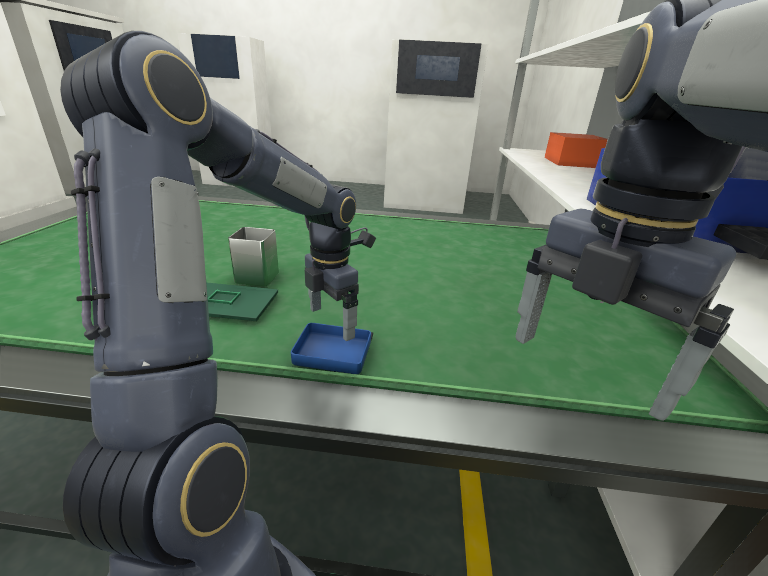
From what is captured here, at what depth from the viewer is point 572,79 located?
366.9 centimetres

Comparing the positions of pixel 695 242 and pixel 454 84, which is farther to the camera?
pixel 454 84

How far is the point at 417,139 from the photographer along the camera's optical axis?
442.2 centimetres

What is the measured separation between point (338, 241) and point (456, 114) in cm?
418.0

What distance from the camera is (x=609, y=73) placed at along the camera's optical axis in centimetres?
257.1

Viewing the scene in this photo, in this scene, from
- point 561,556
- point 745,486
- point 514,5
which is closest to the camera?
point 745,486

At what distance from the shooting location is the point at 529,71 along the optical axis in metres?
5.075

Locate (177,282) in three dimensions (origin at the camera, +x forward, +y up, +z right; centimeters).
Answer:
(31.3, 0.5, -17.0)

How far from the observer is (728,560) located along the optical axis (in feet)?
2.469

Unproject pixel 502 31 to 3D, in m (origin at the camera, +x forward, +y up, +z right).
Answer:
(4.907, 3.310, 1.529)

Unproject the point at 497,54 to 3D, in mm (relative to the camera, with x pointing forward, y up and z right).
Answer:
(5026, 3086, 1500)

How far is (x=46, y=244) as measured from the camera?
1.187 meters

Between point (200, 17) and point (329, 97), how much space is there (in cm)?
198.8

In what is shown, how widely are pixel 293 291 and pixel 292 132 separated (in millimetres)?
5433

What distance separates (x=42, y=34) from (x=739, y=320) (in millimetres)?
6026

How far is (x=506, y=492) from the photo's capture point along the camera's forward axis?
57.36 inches

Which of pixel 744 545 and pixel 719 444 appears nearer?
pixel 719 444

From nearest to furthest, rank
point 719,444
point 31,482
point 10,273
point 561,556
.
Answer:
point 719,444 < point 10,273 < point 561,556 < point 31,482

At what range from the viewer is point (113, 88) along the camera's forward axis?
29.1cm

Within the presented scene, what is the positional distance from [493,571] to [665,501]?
1.824 ft

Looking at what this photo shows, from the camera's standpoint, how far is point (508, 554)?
4.136 ft

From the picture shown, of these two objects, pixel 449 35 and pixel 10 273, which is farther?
pixel 449 35

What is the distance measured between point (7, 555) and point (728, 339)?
79.14 inches
